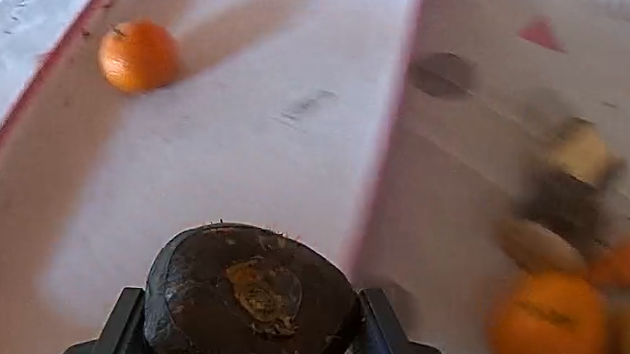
With x increasing to the right across the image, is the x-coordinate of the dark brown round fruit near (250, 315) greater than that of the small orange near (139, 56)? -> yes
A rope from the camera is just long enough to reach the small orange near (139, 56). Would it reach the dark brown round fruit near (250, 315) too? -> yes
If this photo were printed on thin paper and viewed through the back against a light, would the dark brown round fruit near (250, 315) appear to the left or right of the small orange near (139, 56)? -> left
